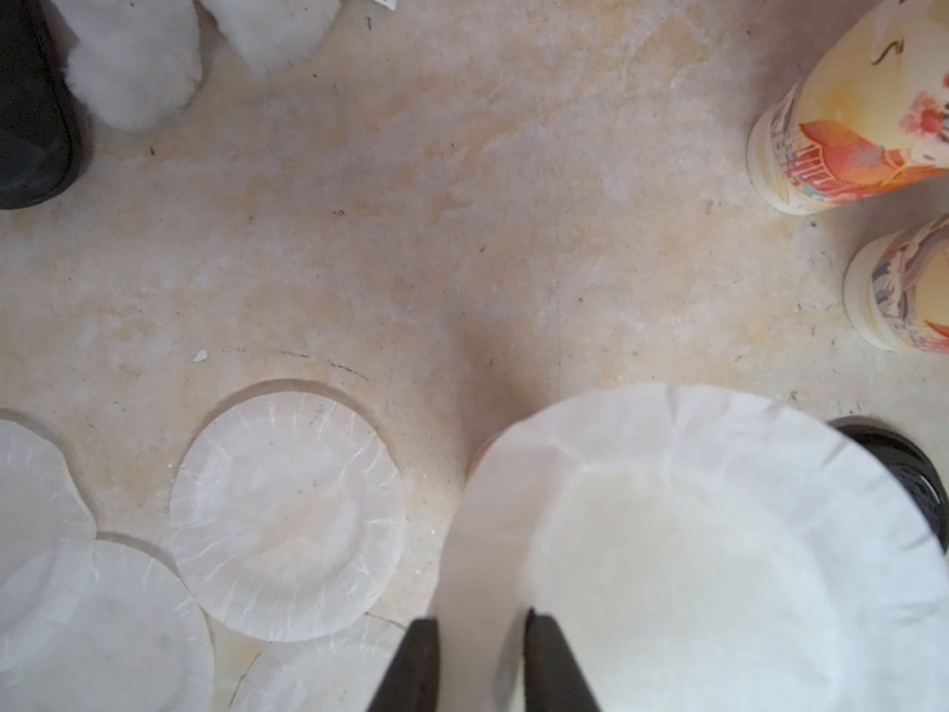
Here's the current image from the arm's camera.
The distance separating the round paper at (287, 504) from the fingertips is 7.8 in.
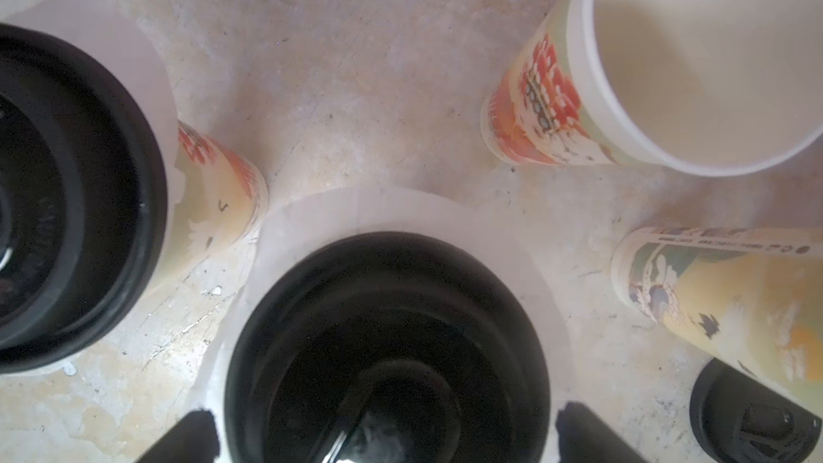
The distance separating the cup at (816, 309) from the fingertips is 6.8 in.
